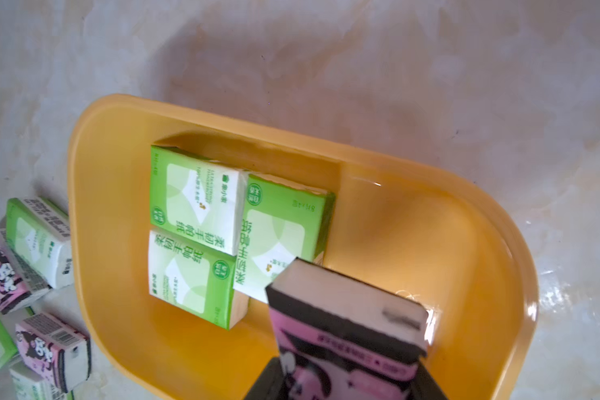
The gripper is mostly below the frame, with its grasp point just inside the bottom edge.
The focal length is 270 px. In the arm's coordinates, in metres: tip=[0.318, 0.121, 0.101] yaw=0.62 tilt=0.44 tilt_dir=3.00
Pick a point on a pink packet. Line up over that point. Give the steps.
Pink packet: pixel (344, 319)
Where the gripper would land: (339, 378)
Offset right in the image ~ 0.007 m
Offset up in the image ~ 0.031 m
Image right, in the arm's axes = (cos(yaw), sin(yaw)) = (cos(0.62), sin(0.62)) = (0.814, 0.581)
Image up, in the arm's axes = (-sin(yaw), cos(yaw)) = (-0.581, 0.814)
Move = offset right * image right + offset up * image up = 0.007 * (0.814, 0.581) + 0.031 * (-0.581, 0.814) = (-0.012, 0.029) m
Target = tip + move = (0.318, 0.121) + (-0.012, 0.029) = (0.306, 0.150) m
Distance to move = sqrt((-0.012)**2 + 0.029**2) = 0.031 m
Lined up before the move (within 0.02 m)? 0.031 >= 0.02, so no
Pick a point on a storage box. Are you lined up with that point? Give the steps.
Storage box: pixel (117, 277)
Where the gripper would land: (339, 378)
Offset right in the image ~ -0.176 m
Offset up in the image ~ 0.000 m
Image right, in the arm's axes = (cos(yaw), sin(yaw)) = (cos(0.62), sin(0.62)) = (0.814, 0.581)
Image up, in the arm's axes = (-sin(yaw), cos(yaw)) = (-0.581, 0.814)
Move = offset right * image right + offset up * image up = -0.176 * (0.814, 0.581) + 0.000 * (-0.581, 0.814) = (-0.143, -0.102) m
Target = tip + move = (0.318, 0.121) + (-0.143, -0.102) = (0.175, 0.019) m
Distance to move = sqrt((-0.143)**2 + (-0.102)**2) = 0.176 m
Lined up (within 0.02 m)? 0.176 >= 0.02, so no
